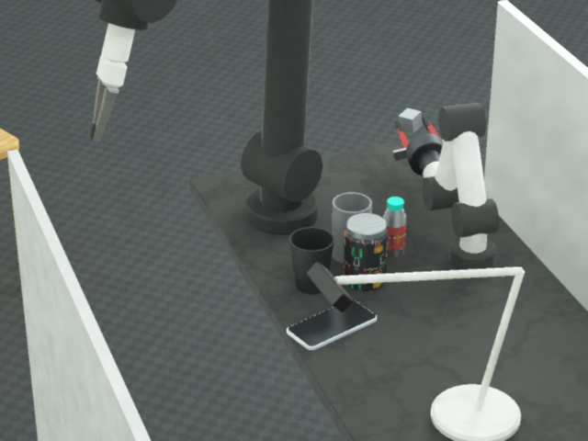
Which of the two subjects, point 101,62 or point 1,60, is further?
point 1,60

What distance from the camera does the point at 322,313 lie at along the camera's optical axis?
9.085ft

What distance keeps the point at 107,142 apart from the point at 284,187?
210.0 cm

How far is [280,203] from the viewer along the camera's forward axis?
3000 millimetres

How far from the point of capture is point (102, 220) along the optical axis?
4554 mm

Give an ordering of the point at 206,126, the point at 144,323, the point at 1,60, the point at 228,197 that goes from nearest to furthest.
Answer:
the point at 228,197, the point at 144,323, the point at 206,126, the point at 1,60

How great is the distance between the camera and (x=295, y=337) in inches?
106.75

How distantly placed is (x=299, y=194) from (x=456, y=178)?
0.30 m

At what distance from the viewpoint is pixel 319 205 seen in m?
3.10

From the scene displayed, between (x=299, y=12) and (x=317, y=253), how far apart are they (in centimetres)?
43.4

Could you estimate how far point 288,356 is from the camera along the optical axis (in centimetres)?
400.1

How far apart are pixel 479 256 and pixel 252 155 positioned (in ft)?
1.54

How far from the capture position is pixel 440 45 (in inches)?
219.15

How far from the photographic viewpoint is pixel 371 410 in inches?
100.50

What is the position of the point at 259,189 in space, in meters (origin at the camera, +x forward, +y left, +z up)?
(3.081, 0.068, 0.060)

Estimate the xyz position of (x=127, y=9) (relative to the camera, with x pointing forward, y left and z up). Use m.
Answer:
(2.484, 0.264, 0.334)

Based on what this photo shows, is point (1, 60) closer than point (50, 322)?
No

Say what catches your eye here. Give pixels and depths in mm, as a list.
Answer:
- jar [365,248]: 2789 mm
- block [411,120]: 3165 mm
